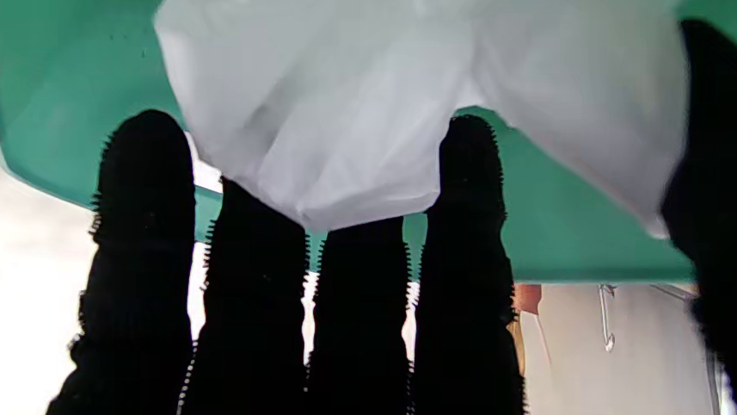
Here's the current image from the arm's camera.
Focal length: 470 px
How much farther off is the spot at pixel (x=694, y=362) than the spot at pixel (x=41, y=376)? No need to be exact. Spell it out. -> Five hundred forty-six millimetres.
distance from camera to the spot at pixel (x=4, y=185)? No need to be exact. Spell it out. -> Three hundred one millimetres.
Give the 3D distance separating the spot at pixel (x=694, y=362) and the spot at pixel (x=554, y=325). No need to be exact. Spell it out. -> Four hundred eleven millimetres.
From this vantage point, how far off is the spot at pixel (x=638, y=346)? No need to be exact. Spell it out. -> Seven hundred forty-three millimetres.
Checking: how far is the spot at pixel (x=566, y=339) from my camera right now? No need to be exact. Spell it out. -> Six hundred thirty-eight millimetres.
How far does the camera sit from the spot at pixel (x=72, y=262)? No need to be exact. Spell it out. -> Three hundred twenty-five millimetres.
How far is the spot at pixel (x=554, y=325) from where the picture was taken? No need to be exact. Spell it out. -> Six hundred thirty millimetres.
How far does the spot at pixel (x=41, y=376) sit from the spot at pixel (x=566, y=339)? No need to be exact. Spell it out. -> Five hundred eighty-five millimetres.
